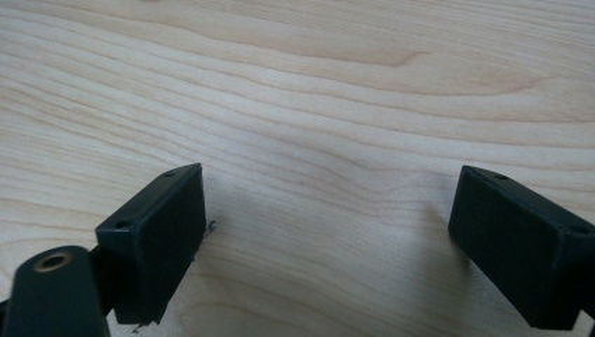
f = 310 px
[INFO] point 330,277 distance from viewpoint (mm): 93
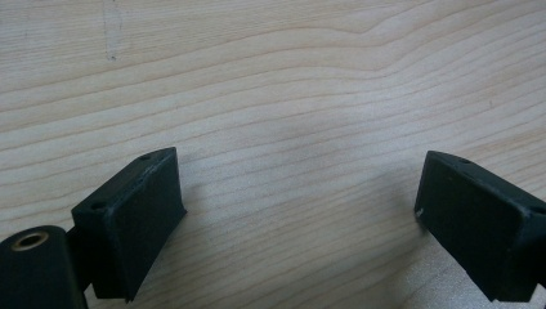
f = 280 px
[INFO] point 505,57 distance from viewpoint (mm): 134
